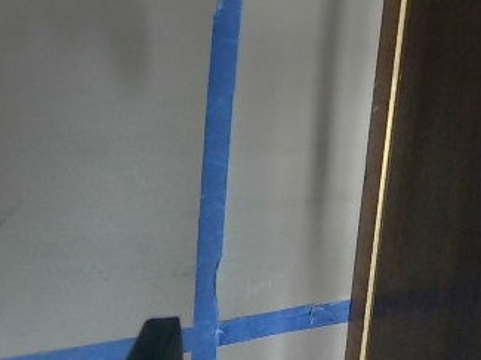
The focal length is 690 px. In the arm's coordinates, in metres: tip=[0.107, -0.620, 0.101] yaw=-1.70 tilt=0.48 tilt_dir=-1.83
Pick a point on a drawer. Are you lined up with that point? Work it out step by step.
Drawer: pixel (477, 102)
Where the gripper would land: (221, 202)
Error right in the image ≈ 0.067 m
Error up in the image ≈ 0.040 m
Image right, in the arm's axes = (cos(yaw), sin(yaw)) = (cos(-1.70), sin(-1.70)) = (-0.129, -0.992)
Image up, in the arm's axes = (-sin(yaw), cos(yaw)) = (0.992, -0.129)
Move = error right × image right + error up × image up = 0.067 × (-0.129, -0.992) + 0.040 × (0.992, -0.129) = (0.031, -0.072) m
New position = tip + move = (0.107, -0.620) + (0.031, -0.072) = (0.138, -0.692) m
Distance to move = √(0.031² + (-0.072)²) = 0.078 m
Lined up (within 0.02 m)? 0.078 ≥ 0.02, so no
